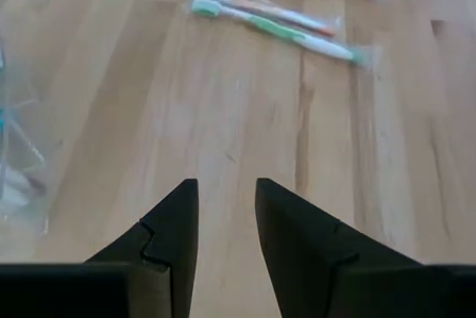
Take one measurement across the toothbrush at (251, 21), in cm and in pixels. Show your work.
Real span ≈ 18.6 cm
Edges: (192, 2), (362, 57)
Span in the image = √((362 − 192)² + (57 − 2)²) = 179 px
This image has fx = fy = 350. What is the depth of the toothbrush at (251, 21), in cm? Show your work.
Distance = focal length × real span ÷ span in the image = 350 × 18.6 ÷ 179 = 36.4 cm
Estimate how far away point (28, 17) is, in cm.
36.5
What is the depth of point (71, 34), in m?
0.355
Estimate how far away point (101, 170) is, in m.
0.281
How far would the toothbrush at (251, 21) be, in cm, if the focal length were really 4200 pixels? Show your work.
Distance = focal length × real span ÷ span in the image = 4200 × 18.6 ÷ 179 = 436.4 cm
